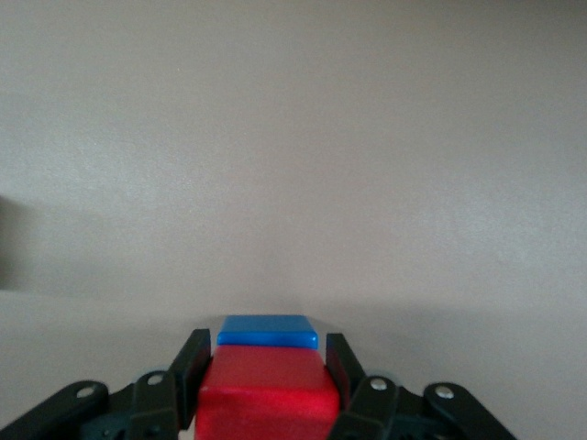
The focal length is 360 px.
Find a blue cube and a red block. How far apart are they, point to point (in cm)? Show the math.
Blue cube: pixel (268, 331), depth ≈ 17.8 cm
Red block: pixel (266, 399), depth ≈ 12.5 cm
Difference in the image plane ≈ 0.9 cm
Depth difference = 17.8 − 12.5 = 5.3 cm
Total distance = √(difference in the image plane² + depth difference²) = √(0.9² + 5.3²) = 5.4 cm
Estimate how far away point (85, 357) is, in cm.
20.8
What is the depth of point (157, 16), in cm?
22.7
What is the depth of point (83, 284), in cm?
21.1
